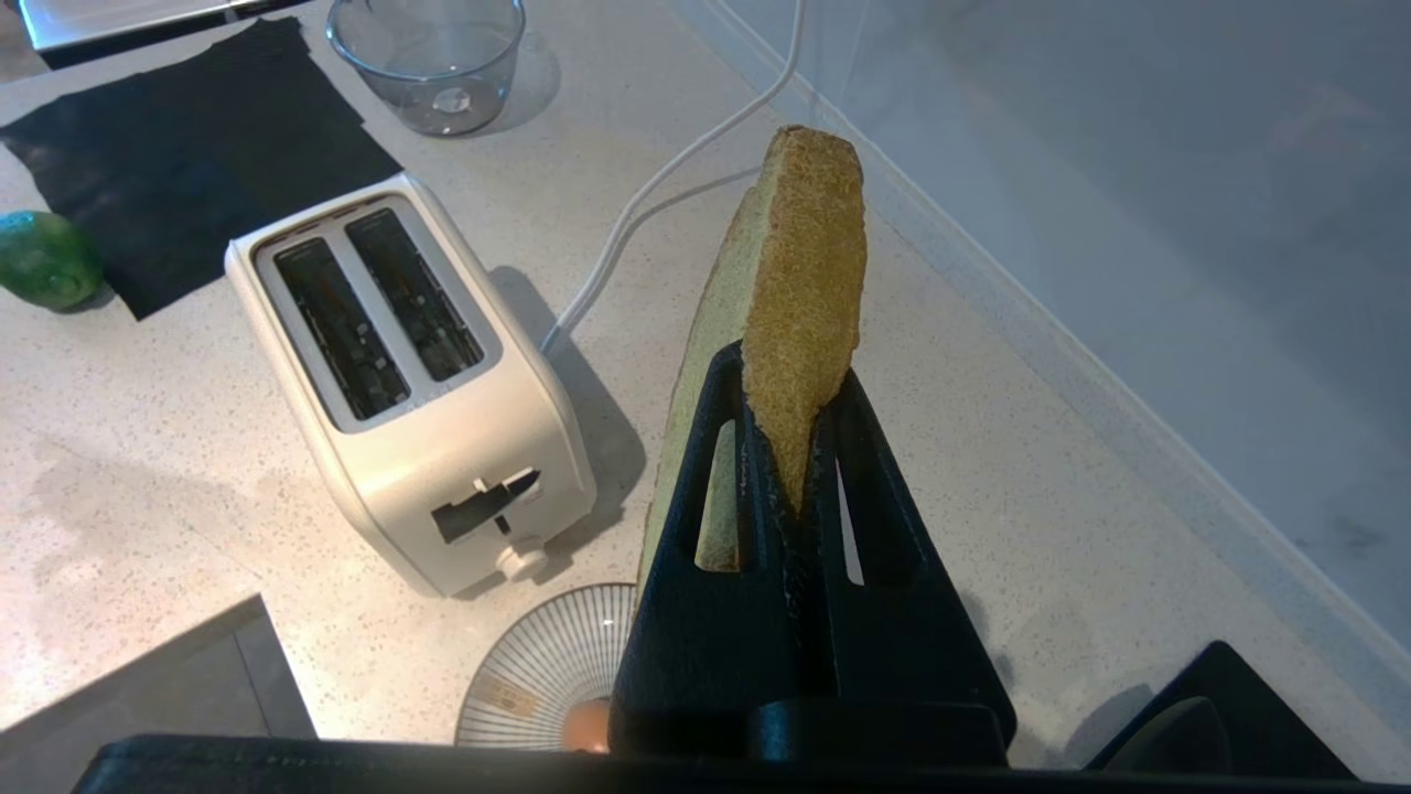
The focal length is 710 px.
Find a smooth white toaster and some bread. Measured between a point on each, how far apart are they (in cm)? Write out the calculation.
Smooth white toaster: at (428, 400), depth ≈ 37.4 cm
Bread: at (781, 296), depth ≈ 11.2 cm
Difference in the image plane ≈ 16.0 cm
Depth difference = 37.4 − 11.2 = 26.2 cm
Distance = √(difference in the image plane² + depth difference²) = √(16.0² + 26.2²) = 30.7 cm
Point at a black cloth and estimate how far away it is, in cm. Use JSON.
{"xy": [203, 147], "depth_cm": 66.5}
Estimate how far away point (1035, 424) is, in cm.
58.7
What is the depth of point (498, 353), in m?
0.389
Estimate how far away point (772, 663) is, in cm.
7.8
